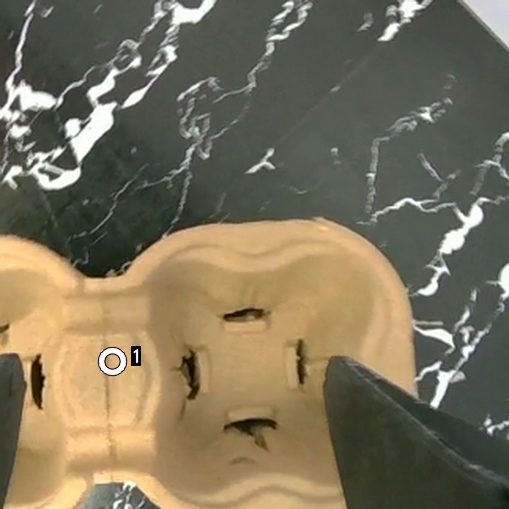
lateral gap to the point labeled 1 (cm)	left: 2.2
